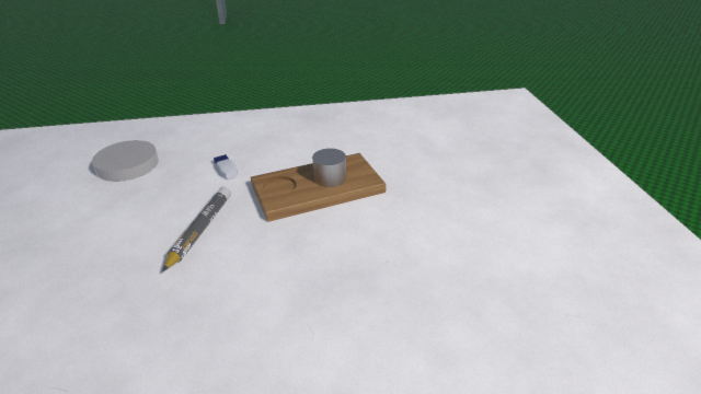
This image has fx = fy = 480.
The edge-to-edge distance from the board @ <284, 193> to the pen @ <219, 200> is 19 mm.
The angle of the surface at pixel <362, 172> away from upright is 90°.
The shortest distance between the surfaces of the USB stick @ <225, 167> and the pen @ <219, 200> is 24 mm.
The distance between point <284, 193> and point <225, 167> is 67 mm.
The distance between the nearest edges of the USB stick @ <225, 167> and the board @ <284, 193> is 20 mm.
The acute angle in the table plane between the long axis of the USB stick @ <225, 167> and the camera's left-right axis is 60°.
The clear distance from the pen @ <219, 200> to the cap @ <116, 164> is 83 mm.
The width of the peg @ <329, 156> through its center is 27 mm.
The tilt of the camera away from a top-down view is 55°.
